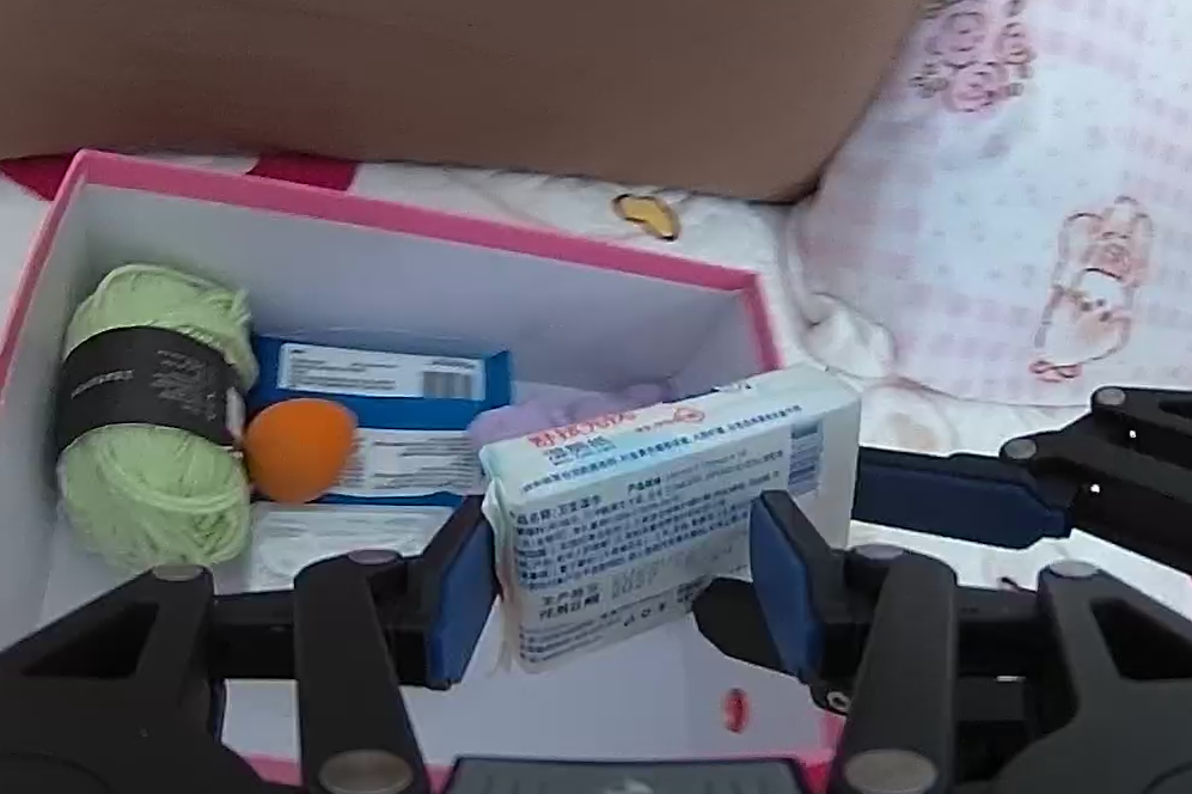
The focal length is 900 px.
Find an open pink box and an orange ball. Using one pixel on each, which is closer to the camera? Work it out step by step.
Open pink box: pixel (18, 336), depth: about 24.5 cm
Orange ball: pixel (299, 450), depth: about 32.0 cm
Compare the depths: 24.5 < 32.0
Closer to the camera: open pink box
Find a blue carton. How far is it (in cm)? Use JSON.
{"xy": [389, 384], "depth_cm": 37.5}
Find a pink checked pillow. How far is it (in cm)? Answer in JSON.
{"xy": [1130, 145], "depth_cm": 51.9}
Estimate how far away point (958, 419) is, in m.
0.536
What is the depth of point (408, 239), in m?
0.339
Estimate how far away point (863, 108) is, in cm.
52.0
